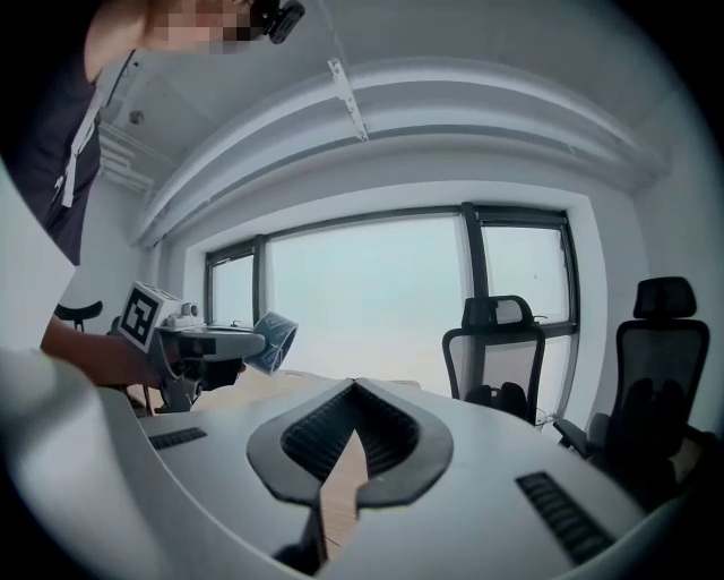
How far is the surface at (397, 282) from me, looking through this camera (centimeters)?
Approx. 110.6 centimeters
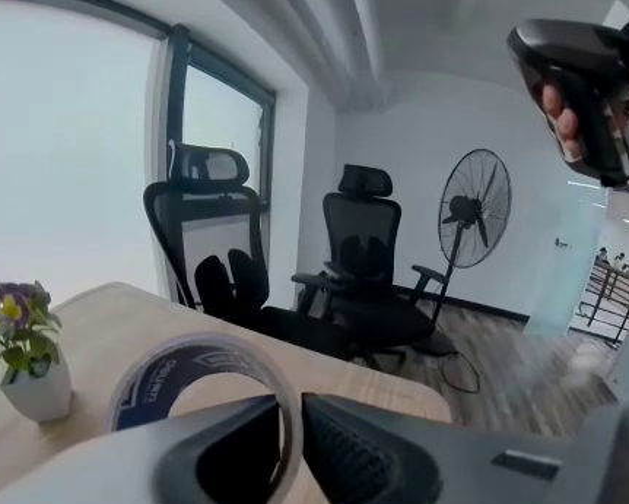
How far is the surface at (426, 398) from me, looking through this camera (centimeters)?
Approx. 22.9 centimeters
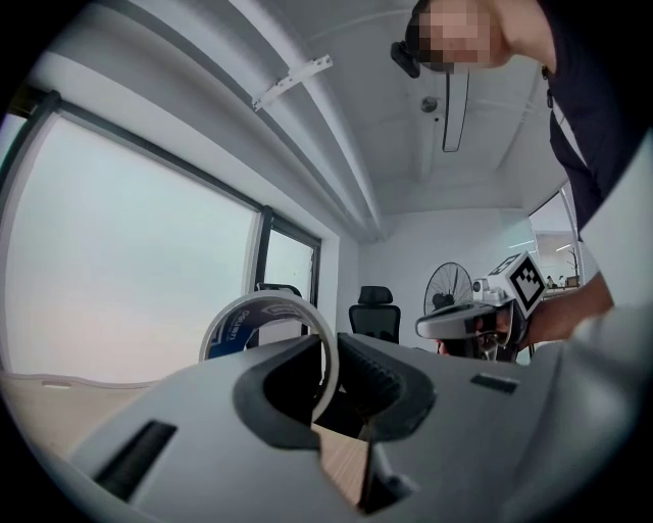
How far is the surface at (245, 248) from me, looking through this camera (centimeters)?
Approx. 107.2 centimeters
